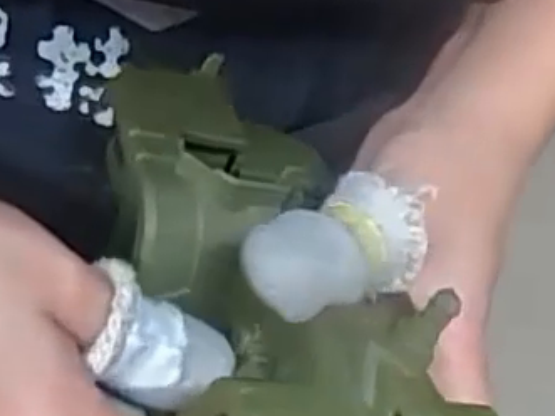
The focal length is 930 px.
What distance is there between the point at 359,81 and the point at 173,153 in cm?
10.1

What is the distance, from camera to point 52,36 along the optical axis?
1.003 ft

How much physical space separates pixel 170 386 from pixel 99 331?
2.4 cm

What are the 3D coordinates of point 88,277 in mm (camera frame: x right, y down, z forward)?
(-45, 16, 215)

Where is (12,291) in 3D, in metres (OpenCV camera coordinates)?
(-0.059, 0.018, 0.201)

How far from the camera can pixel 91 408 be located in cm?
20.3

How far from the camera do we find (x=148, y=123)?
25.7 centimetres

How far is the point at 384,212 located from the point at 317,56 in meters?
0.106

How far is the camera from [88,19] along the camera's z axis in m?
0.306

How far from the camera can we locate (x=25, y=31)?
304 millimetres

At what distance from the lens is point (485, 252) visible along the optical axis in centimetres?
26.2

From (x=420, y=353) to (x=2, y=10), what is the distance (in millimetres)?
181

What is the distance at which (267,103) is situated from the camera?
33.7 cm

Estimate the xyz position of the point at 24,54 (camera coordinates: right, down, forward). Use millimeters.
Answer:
(-84, -50, 307)

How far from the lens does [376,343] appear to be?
0.205 metres

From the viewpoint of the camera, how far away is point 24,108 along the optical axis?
12.37 inches
